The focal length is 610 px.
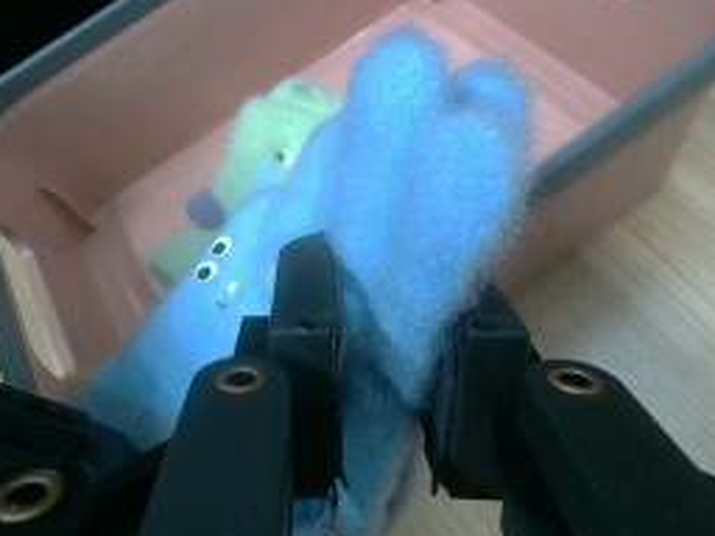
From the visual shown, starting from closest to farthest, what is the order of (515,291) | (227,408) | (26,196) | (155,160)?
1. (227,408)
2. (515,291)
3. (26,196)
4. (155,160)

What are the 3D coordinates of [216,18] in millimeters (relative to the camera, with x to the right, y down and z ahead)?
(-69, -121, 288)

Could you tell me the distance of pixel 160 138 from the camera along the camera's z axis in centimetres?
31.4

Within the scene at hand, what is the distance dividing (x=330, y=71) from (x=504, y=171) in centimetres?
27.3

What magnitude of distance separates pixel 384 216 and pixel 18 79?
0.24m

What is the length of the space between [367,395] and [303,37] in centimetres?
27.5

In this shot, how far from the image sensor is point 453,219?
78mm

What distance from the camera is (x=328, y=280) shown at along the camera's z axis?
0.08 metres

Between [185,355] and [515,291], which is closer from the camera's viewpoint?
[185,355]

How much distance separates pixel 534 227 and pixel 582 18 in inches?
4.73

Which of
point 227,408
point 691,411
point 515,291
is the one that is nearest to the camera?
point 227,408

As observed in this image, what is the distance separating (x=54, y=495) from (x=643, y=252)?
0.24 metres

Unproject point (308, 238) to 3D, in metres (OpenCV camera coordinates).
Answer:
(-0.008, -0.005, 0.095)

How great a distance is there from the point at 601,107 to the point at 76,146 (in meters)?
0.25

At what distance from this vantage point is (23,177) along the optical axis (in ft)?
0.89

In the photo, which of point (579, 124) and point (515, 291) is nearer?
point (515, 291)

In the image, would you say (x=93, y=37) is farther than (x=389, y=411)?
Yes

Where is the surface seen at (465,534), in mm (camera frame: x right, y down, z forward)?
(36, 91, 212)

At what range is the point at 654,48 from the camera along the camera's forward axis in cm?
24.1

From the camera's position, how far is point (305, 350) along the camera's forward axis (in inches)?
2.89

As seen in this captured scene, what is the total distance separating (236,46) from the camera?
304 millimetres

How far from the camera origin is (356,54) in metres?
0.33

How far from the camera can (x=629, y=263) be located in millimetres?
245
